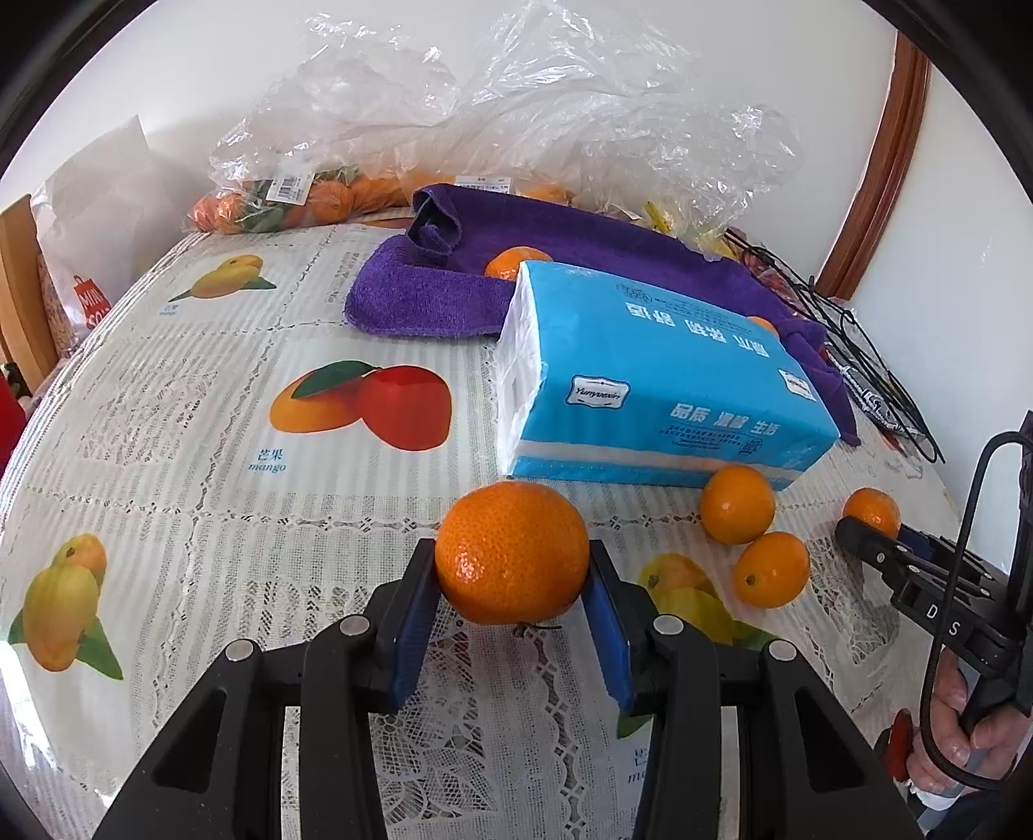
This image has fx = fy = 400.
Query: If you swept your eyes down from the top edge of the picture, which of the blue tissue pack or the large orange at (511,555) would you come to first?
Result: the blue tissue pack
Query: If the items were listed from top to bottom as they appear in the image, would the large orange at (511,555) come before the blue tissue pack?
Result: no
